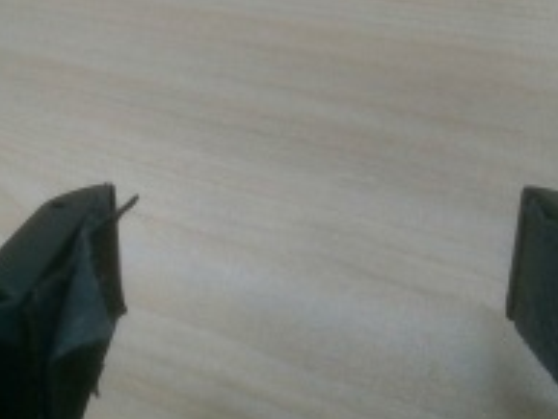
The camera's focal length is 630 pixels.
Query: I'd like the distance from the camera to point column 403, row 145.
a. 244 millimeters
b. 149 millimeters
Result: b
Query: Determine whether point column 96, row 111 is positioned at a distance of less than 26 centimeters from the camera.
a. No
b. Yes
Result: b
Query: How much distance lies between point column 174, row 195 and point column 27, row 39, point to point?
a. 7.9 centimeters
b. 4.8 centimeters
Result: a
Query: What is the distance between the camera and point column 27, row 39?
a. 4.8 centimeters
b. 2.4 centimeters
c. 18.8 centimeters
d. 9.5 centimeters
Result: c
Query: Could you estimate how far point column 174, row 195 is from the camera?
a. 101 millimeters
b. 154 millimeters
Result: b
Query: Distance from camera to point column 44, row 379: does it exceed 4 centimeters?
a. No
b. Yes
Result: b
